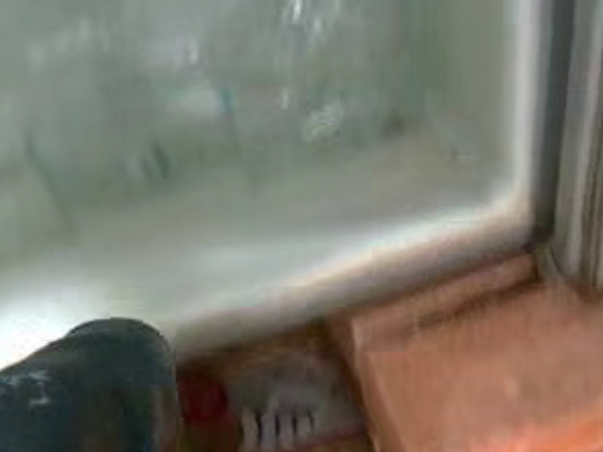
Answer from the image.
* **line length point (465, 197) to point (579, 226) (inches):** 3
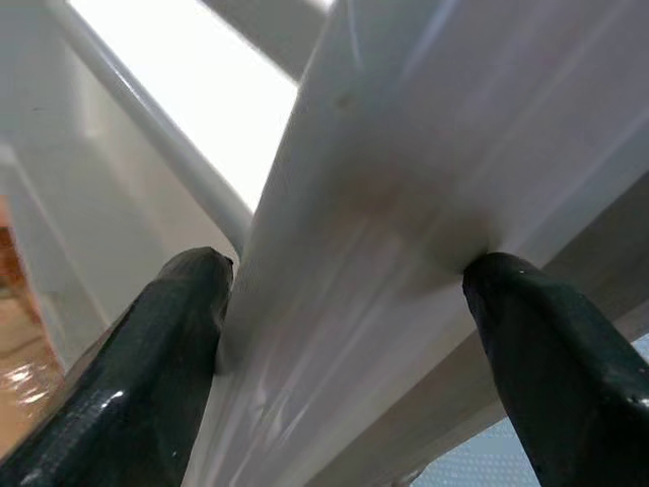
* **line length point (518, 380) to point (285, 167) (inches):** 2
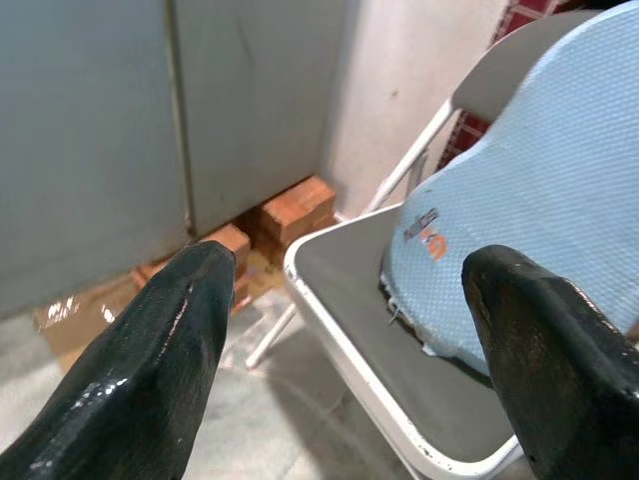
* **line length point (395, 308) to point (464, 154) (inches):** 9
